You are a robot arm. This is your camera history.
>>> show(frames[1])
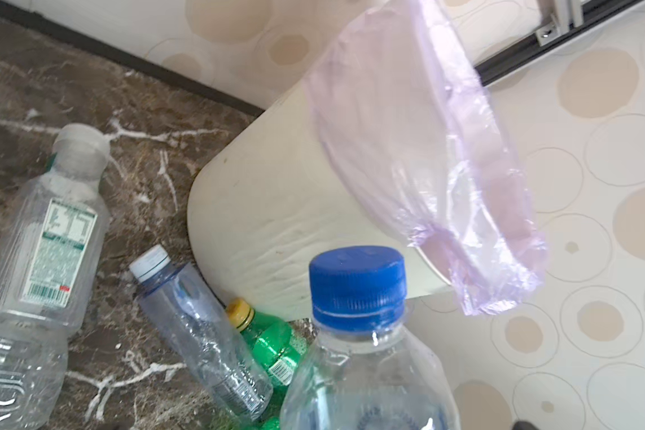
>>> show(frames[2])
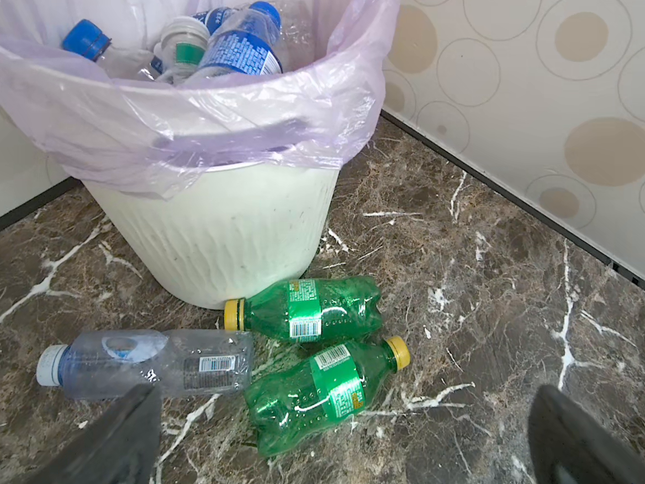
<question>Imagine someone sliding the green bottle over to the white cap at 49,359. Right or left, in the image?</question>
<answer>left</answer>
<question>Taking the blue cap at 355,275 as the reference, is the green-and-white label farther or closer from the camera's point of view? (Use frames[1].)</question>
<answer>farther</answer>
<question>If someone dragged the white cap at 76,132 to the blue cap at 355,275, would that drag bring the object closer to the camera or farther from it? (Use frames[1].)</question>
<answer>closer</answer>
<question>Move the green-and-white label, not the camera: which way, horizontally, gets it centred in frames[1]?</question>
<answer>right</answer>
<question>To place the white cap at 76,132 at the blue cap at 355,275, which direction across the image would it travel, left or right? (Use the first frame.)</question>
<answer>right</answer>
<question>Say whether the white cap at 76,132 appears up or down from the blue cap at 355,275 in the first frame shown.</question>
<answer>up</answer>
